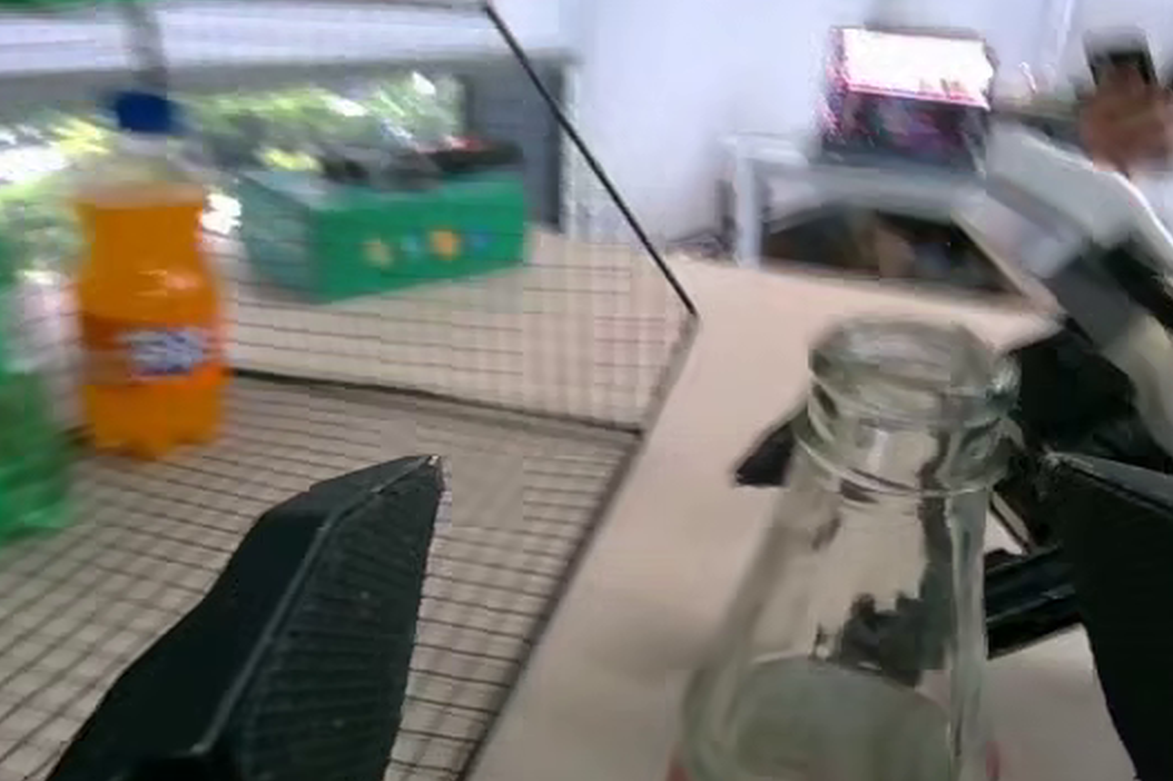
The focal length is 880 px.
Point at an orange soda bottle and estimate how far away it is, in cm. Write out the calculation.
Pixel: (148, 292)
Endpoints: (135, 92), (158, 453)
Size in pixels = sqrt((158 - 135)^2 + (453 - 92)^2) = 362 px
Physical size ≈ 15.8 cm
Depth = focal length * physical size / size in pixels = 880 * 15.8 / 362 = 38.4 cm
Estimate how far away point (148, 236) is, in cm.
36.3
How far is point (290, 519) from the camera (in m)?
0.075
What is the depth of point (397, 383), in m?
0.481
